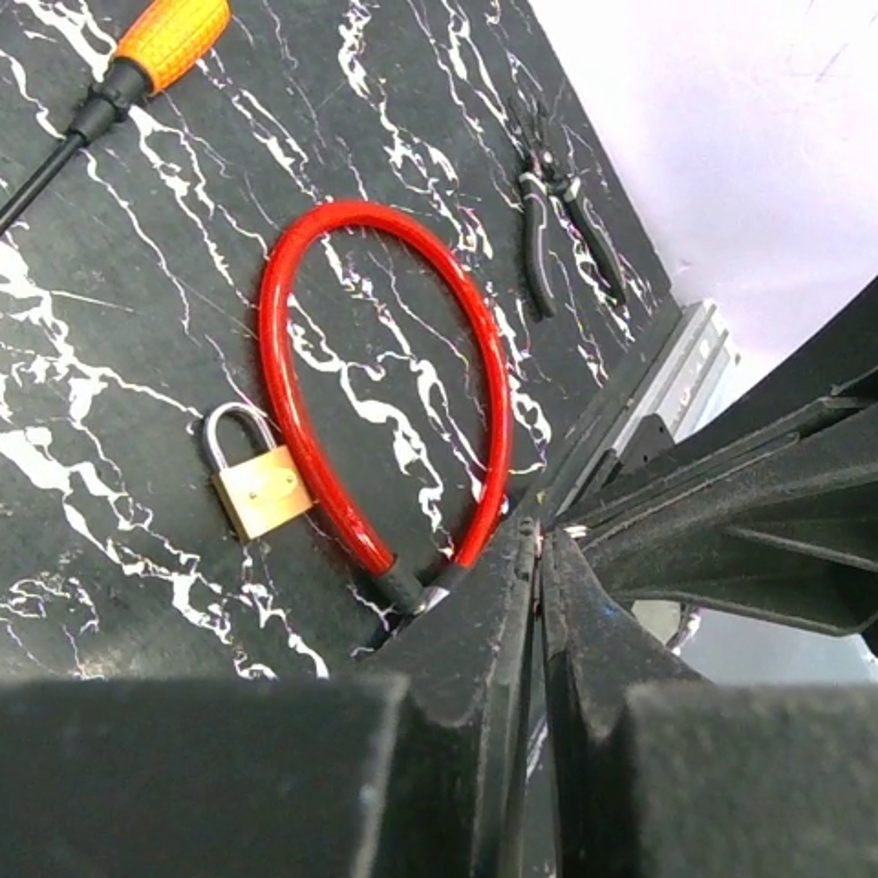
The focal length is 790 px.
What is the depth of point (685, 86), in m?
0.649
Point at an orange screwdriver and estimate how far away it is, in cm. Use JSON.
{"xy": [160, 41], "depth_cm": 33.4}
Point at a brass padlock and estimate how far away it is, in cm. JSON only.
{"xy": [262, 492], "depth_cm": 34.1}
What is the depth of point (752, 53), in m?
0.616
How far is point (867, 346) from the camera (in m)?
0.156
